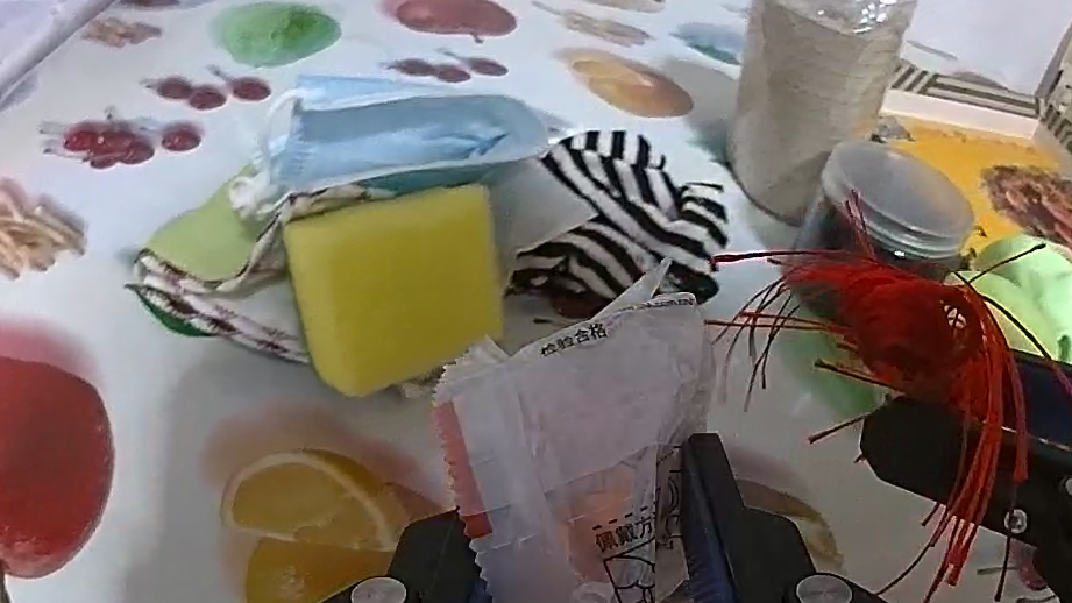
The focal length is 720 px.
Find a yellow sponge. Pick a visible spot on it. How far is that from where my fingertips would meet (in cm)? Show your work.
Where the fingertips would meet: pixel (591, 459), depth ~ 13.1 cm
Yellow sponge: pixel (397, 286), depth ~ 19.3 cm
Ahead = object depth - fingertip depth = 19.3 - 13.1 = 6.2 cm
Right of the fingertips ~ -5.3 cm
Down from the fingertips ~ -3.1 cm
Total distance = sqrt(ahead**2 + right**2 + down**2) = sqrt(6.2**2 + (-5.3)**2 + (-3.1)**2) = 8.7 cm
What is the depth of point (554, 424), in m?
0.10
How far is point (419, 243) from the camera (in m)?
0.20
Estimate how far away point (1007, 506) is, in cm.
10.7
